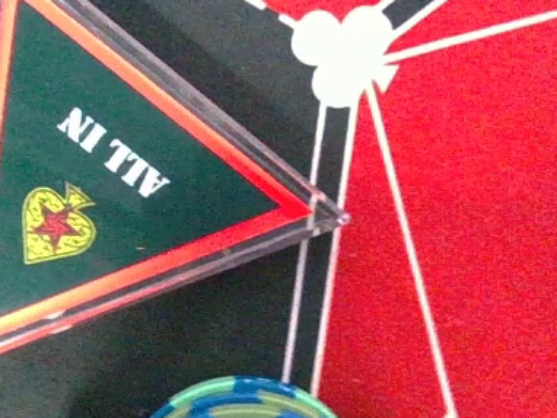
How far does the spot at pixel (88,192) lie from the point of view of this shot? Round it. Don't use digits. nine centimetres
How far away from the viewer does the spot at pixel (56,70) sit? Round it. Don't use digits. nine centimetres
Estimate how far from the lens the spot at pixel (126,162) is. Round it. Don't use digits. nine centimetres
